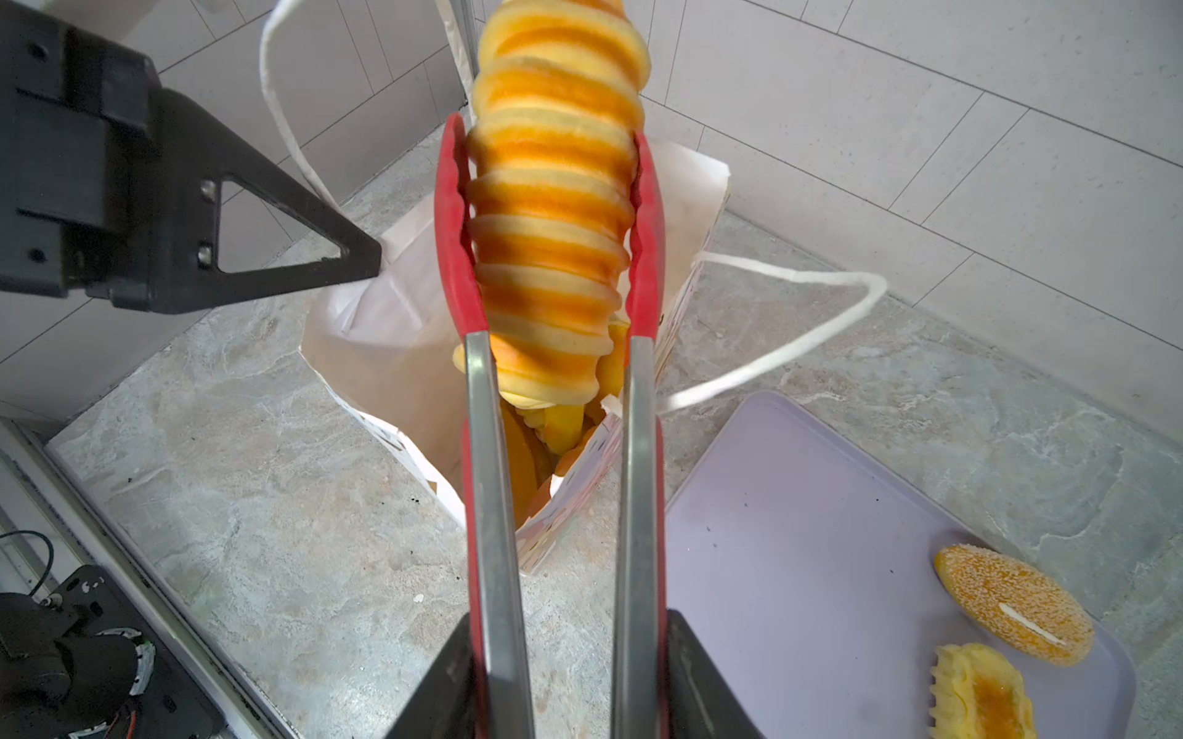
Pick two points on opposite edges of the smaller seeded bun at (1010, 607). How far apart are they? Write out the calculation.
True span ≈ 6.1 cm
Edge pixels: (993, 633), (1035, 569)
Span in the image = √((1035 - 993)² + (633 - 569)²) = 77 px
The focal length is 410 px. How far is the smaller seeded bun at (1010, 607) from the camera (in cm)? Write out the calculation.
Depth = focal length · true span / span in the image = 410 · 6.1 / 77 = 32.5 cm
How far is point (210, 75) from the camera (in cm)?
45.1
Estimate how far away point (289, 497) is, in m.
0.416
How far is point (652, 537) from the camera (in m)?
0.078
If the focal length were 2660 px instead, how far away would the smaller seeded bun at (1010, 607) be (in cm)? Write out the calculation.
Depth = focal length · true span / span in the image = 2660 · 6.1 / 77 = 210.7 cm
